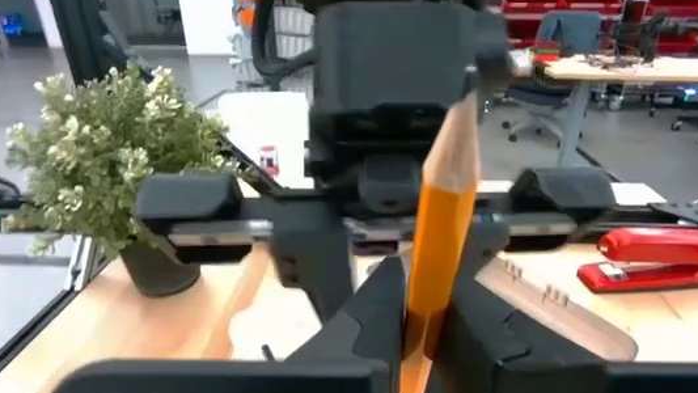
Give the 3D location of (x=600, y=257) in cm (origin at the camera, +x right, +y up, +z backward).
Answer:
(29.4, -7.1, -47.7)

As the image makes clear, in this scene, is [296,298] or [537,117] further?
[537,117]

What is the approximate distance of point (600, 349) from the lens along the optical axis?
1.096ft

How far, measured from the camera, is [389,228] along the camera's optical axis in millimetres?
168

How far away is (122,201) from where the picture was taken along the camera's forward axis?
1.109 feet

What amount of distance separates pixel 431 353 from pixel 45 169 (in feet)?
1.20

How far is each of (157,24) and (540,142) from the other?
4.31m

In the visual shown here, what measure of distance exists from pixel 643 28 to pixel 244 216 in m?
3.04

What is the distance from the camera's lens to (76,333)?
1.289ft

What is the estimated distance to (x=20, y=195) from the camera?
59.0cm

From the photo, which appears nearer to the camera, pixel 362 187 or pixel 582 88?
pixel 362 187

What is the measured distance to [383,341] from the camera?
0.06m

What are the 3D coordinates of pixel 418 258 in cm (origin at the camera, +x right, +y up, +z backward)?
(1.3, -1.1, -7.6)

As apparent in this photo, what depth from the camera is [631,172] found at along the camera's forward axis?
2.77 metres

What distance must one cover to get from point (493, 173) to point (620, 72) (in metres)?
0.96

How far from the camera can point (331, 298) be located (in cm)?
15.2

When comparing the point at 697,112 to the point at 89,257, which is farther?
the point at 697,112

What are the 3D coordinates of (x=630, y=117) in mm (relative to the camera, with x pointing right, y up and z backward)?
(2719, 766, -3936)

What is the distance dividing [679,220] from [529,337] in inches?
23.70

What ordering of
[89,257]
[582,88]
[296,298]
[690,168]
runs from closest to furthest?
[296,298] → [89,257] → [582,88] → [690,168]

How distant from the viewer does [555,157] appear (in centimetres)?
303.2

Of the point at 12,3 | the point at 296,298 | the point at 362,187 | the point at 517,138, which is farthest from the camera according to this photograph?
the point at 12,3

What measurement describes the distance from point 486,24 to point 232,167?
29.9 cm
